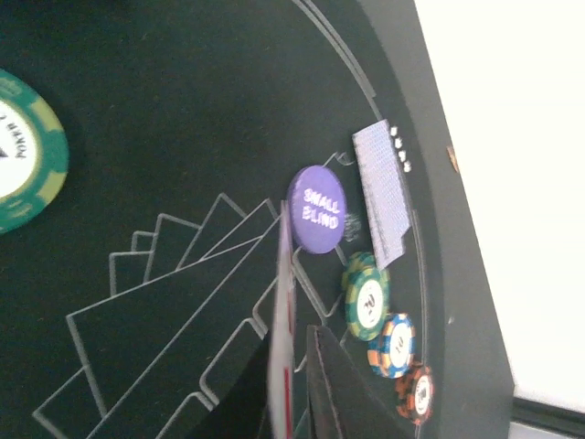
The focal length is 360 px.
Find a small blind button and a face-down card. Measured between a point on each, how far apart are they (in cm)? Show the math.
Small blind button: at (317, 208), depth ≈ 18.8 cm
Face-down card: at (384, 192), depth ≈ 24.8 cm
Difference in the image plane ≈ 5.3 cm
Depth difference = 24.8 − 18.8 = 6.0 cm
Straight-line distance = √(difference in the image plane² + depth difference²) = √(5.3² + 6.0²) = 8.0 cm
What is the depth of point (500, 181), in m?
0.395
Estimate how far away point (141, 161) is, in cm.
12.2
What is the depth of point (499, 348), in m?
0.505
